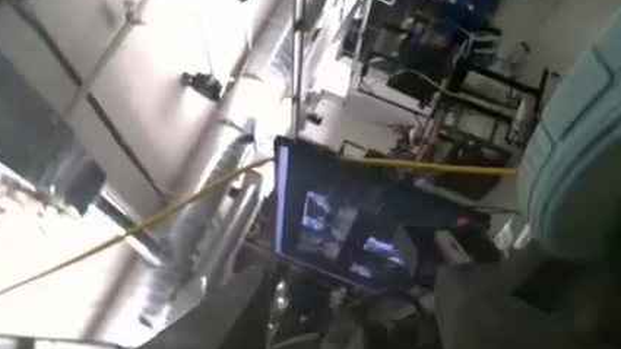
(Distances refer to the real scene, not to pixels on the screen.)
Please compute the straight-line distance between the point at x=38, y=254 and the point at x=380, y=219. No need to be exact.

Just about 2.61 meters.

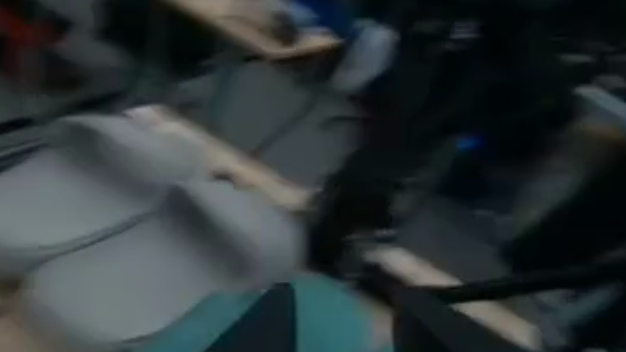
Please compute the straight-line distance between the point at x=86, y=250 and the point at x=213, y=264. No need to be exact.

Just about 0.09 meters.

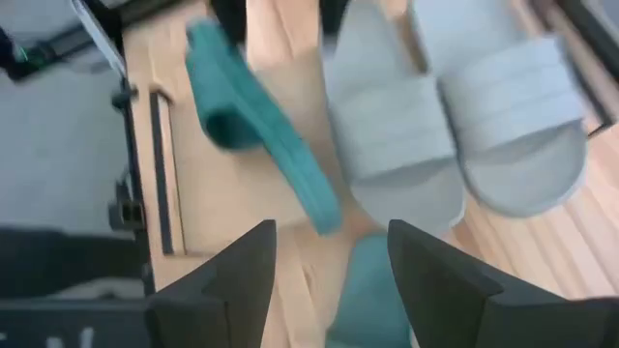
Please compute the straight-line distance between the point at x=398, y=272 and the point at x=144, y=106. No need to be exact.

Just about 0.65 meters.

